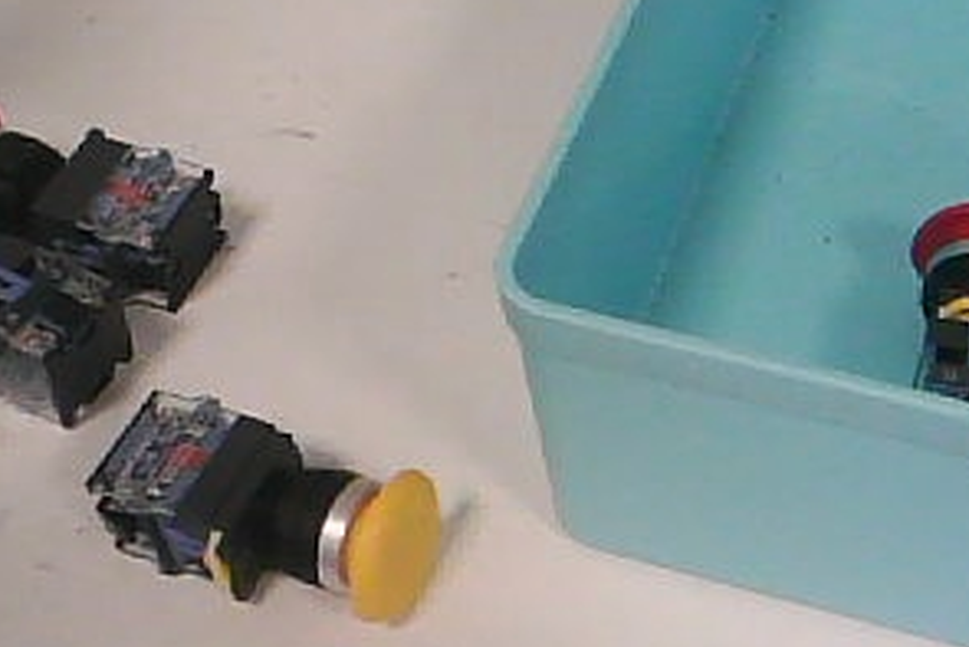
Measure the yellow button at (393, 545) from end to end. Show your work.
Actual size ≈ 3.7 cm
Edge pixels: (379, 618), (408, 470)
Apparent size = sqrt((408 - 379)^2 + (618 - 470)^2) = 151 px
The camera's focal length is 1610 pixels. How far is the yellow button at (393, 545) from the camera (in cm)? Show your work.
Depth = focal length * actual size / apparent size = 1610 * 3.7 / 151 = 39.5 cm
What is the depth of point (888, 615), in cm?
40.8
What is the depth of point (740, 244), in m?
0.488
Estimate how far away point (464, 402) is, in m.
0.451
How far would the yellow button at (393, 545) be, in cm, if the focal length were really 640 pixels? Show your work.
Depth = focal length * actual size / apparent size = 640 * 3.7 / 151 = 15.7 cm
